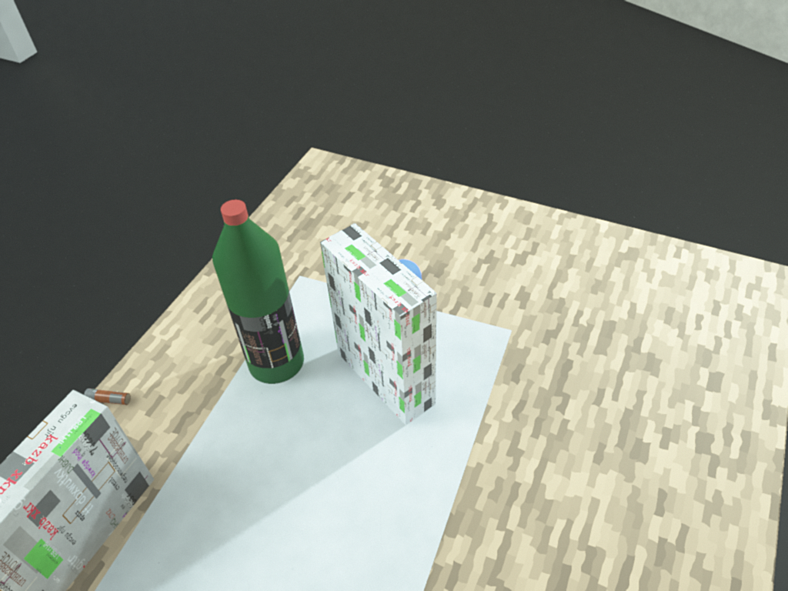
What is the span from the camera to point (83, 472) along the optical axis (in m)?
0.79

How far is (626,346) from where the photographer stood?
1.05 metres

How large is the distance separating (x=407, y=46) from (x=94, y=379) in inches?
86.23

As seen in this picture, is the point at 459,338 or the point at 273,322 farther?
the point at 459,338

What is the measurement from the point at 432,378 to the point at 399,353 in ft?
0.34

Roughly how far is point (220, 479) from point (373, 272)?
0.36 metres

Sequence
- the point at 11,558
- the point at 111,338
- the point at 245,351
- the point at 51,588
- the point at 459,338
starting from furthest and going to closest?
the point at 111,338, the point at 459,338, the point at 245,351, the point at 51,588, the point at 11,558

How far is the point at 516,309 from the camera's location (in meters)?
1.11

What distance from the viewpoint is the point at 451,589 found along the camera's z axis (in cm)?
81.0

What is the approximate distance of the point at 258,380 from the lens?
3.369ft

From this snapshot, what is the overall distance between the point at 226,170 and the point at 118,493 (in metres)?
2.00

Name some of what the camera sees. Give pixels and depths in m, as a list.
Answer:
- box (382, 321): 0.838 m

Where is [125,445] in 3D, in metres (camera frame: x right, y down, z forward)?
(-0.337, 0.189, 0.842)

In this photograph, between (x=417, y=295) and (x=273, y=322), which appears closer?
(x=417, y=295)

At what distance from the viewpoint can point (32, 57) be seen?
3.39 metres

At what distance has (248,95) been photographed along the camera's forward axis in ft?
10.05

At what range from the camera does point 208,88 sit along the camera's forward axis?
10.212 feet

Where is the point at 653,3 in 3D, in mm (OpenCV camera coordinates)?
(1327, -1492, 3432)
